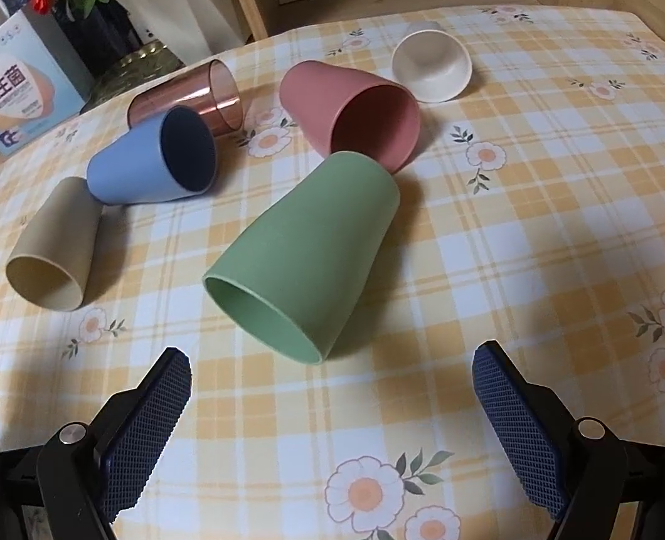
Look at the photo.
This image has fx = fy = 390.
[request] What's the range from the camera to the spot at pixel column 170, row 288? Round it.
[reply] 26 centimeters.
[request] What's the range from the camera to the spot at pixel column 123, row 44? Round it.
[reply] 60 centimeters.
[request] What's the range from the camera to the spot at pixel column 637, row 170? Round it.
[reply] 23 centimeters.
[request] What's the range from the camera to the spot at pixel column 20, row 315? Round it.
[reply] 29 centimeters.
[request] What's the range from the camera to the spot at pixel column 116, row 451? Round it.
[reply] 7 centimeters.
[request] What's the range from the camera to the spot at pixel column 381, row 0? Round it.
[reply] 49 centimeters.
